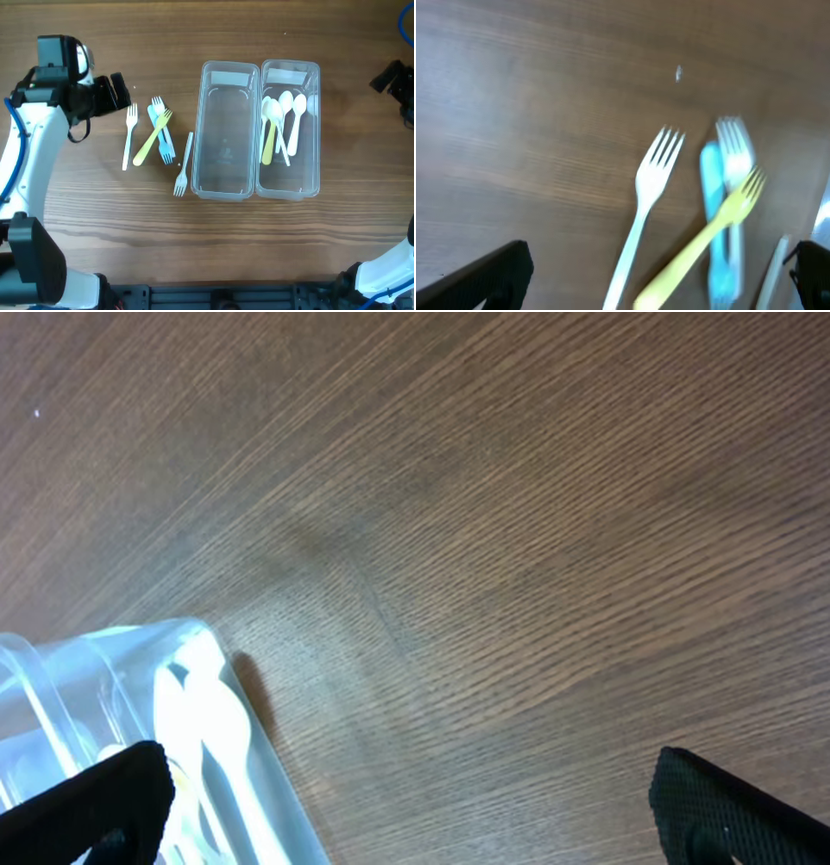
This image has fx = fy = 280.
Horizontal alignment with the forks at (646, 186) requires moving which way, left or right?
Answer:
Left.
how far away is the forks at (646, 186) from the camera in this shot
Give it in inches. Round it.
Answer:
That's 9 in.
